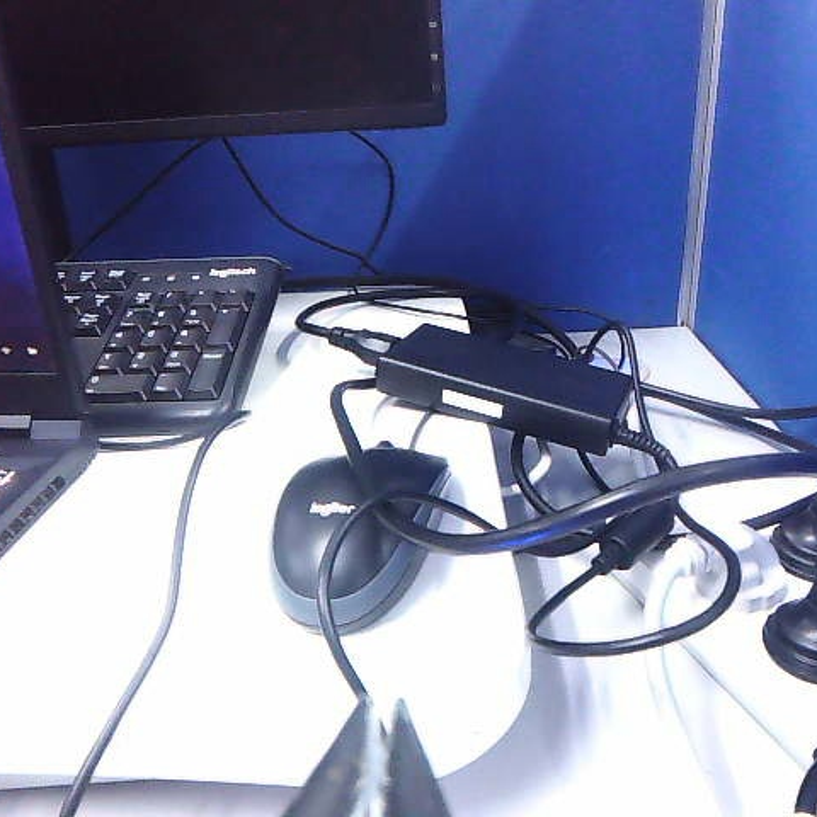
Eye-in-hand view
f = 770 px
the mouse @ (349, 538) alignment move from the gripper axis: 3.0 centimetres left / 9.9 centimetres down
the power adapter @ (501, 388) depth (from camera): 39.5 centimetres
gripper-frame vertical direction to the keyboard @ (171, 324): down
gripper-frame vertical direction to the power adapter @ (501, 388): down
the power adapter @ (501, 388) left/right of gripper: right
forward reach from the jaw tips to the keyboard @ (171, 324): 35.1 centimetres
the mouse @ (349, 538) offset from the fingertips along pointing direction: 14.3 centimetres
